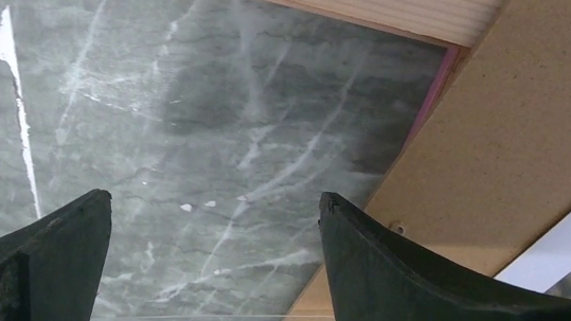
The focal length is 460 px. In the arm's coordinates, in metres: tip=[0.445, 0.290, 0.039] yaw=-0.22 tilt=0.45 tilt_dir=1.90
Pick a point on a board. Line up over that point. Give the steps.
Board: pixel (536, 101)
Where the gripper would land: (232, 159)
Error right in the picture: about 0.090 m
Error up in the picture: about 0.037 m
Picture right, in the arm's axes = (cos(yaw), sin(yaw)) = (cos(-0.22), sin(-0.22)) = (0.976, -0.218)
Picture up, in the arm's axes = (-sin(yaw), cos(yaw)) = (0.218, 0.976)
Move = error right * picture right + error up * picture up = 0.090 * (0.976, -0.218) + 0.037 * (0.218, 0.976) = (0.096, 0.016) m
Goal = tip + move = (0.445, 0.290) + (0.096, 0.016) = (0.541, 0.306) m
Distance to move = sqrt(0.096^2 + 0.016^2) = 0.097 m
Lined up before the move (within 0.02 m)? 0.097 >= 0.02, so no
